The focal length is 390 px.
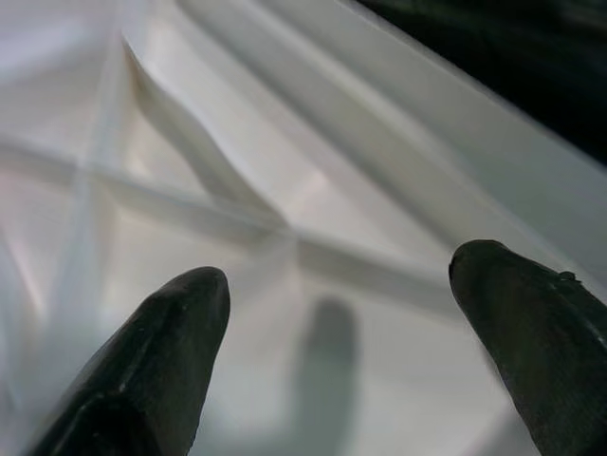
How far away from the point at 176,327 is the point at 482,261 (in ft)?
0.228

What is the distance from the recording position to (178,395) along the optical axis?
6.7 cm

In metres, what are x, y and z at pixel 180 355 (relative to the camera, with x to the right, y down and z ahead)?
(-0.023, 0.023, 0.069)

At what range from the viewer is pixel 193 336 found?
74mm

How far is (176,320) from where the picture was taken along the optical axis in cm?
7.1

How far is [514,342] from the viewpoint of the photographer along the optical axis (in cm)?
7.5

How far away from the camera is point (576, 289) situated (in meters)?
0.069

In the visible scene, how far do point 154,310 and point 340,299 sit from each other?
0.274 ft

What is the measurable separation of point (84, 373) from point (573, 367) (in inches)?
3.12

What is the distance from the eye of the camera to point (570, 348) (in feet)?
0.204

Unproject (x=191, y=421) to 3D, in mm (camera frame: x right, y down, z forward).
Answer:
(-23, 38, 73)

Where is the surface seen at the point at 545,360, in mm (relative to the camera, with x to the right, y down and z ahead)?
(42, 23, 67)

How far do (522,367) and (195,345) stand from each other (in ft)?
0.208

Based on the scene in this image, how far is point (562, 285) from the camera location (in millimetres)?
70

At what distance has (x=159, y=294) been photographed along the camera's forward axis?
8.2 cm

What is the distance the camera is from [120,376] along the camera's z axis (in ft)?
0.193
